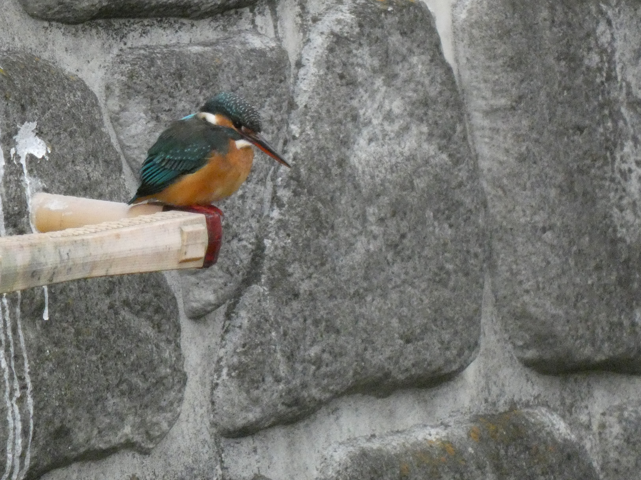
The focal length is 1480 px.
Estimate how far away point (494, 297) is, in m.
1.30
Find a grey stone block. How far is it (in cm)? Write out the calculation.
Location: (181, 95)
Opposite edges: (189, 45), (233, 295)
Span in pixels = √((233 - 189)² + (295 - 45)²) = 254 px
Actual span ≈ 18.5 cm
Distance = focal length · actual span / span in pixels = 1480 · 18.5 / 254 = 107.8 cm
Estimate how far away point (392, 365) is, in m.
1.18
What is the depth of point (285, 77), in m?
1.13
